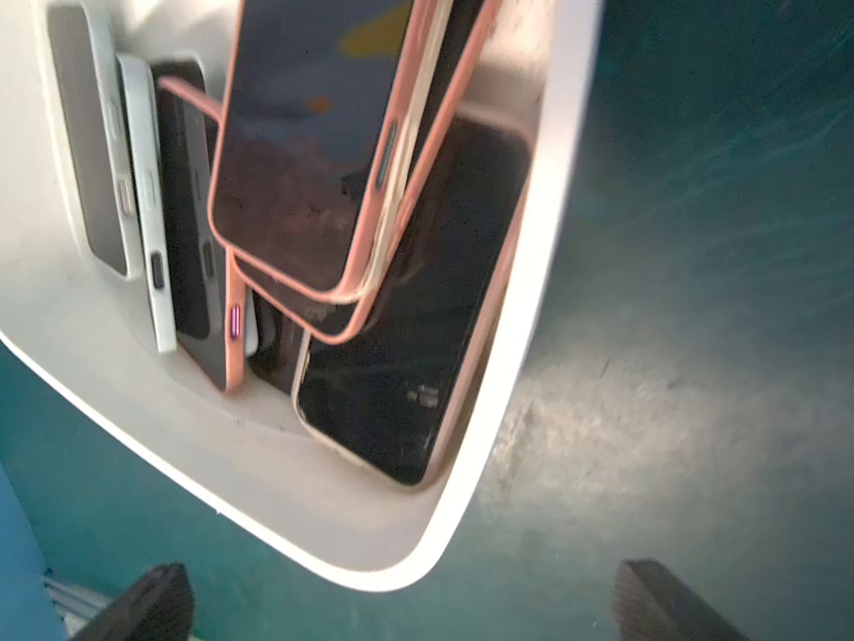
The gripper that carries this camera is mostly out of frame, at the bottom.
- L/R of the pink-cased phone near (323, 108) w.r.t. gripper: left
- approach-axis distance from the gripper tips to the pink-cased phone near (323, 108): 4.4 in
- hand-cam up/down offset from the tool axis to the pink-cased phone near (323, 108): up by 3.1 in
